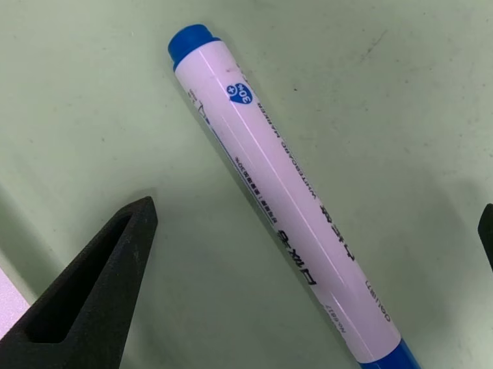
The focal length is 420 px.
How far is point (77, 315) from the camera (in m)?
0.084
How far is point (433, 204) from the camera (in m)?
0.137
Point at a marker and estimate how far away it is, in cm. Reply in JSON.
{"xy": [212, 78], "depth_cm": 11.1}
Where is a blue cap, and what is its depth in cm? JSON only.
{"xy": [194, 36], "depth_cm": 11.1}
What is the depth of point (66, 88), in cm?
12.2
